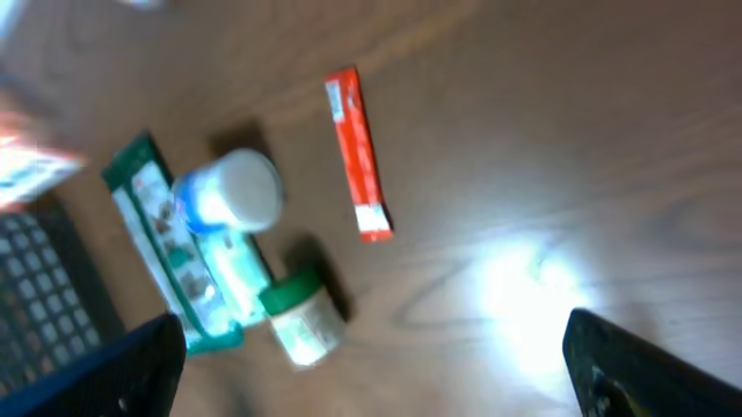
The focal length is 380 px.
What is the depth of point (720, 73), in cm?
22.6
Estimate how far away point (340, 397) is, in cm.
45.7
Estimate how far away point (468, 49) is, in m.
0.284
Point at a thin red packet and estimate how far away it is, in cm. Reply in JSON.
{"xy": [341, 81], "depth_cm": 33.2}
